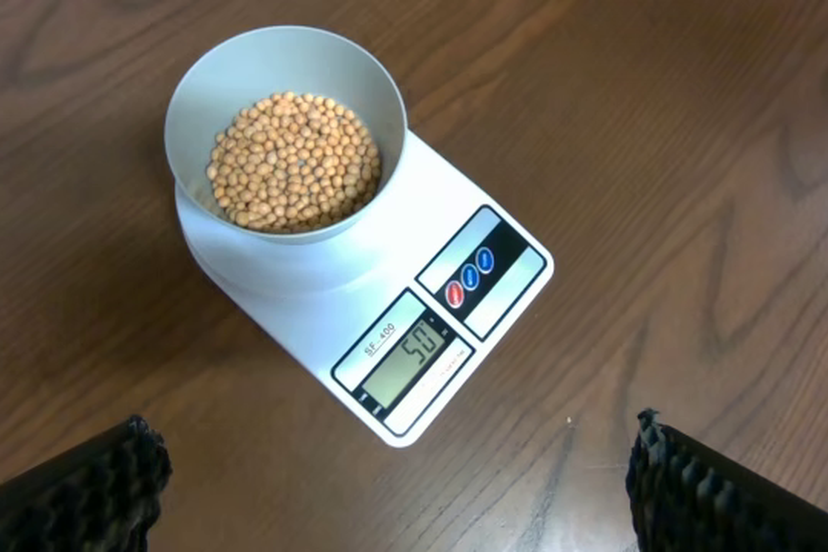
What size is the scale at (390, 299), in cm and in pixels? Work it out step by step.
Real size ≈ 22.4 cm
Opposite edges: (192, 68), (483, 360)
Apparent size = √((483 − 192)² + (360 − 68)²) = 412 px
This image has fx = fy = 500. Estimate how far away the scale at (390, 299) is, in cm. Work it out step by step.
Depth = focal length × real size ÷ apparent size = 500 × 22.4 ÷ 412 = 27.2 cm
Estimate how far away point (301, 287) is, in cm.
27.7
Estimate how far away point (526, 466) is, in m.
0.292
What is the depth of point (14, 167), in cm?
32.0
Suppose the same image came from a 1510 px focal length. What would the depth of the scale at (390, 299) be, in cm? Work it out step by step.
Depth = focal length × real size ÷ apparent size = 1510 × 22.4 ÷ 412 = 82.1 cm
